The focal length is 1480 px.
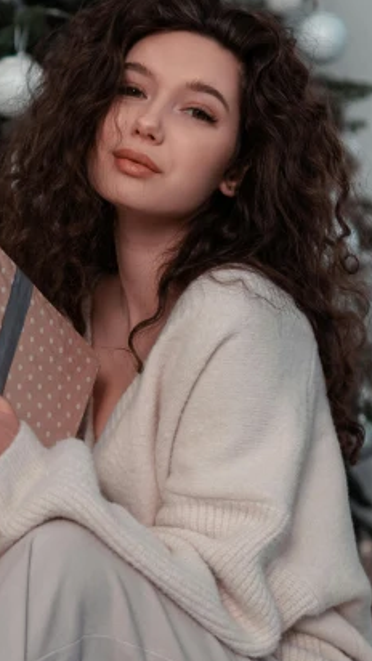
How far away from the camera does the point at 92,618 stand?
47.0 inches

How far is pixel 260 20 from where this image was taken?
5.42 ft

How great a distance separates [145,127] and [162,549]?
1.66ft

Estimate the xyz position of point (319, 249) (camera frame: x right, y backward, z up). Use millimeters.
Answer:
(149, -1670, 90)

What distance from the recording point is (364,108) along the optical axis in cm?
330

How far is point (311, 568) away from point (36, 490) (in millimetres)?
292

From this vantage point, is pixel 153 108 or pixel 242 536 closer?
pixel 242 536

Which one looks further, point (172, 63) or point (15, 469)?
point (172, 63)

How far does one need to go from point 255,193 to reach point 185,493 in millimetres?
426

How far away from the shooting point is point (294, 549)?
4.57ft

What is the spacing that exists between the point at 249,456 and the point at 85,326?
403 millimetres

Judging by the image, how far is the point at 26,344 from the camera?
4.49 ft

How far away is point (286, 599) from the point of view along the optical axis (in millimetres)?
1340

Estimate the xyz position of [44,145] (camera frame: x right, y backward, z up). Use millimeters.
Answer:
(-164, -1726, 214)

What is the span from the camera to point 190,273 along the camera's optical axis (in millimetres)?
1569

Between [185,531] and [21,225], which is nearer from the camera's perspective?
[185,531]

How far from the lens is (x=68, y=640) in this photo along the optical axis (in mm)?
1170

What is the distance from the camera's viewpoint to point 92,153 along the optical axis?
167cm

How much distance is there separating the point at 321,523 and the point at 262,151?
443mm

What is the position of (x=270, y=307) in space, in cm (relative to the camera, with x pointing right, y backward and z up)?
(8, -145, 2)

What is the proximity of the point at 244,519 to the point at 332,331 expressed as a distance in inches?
14.2
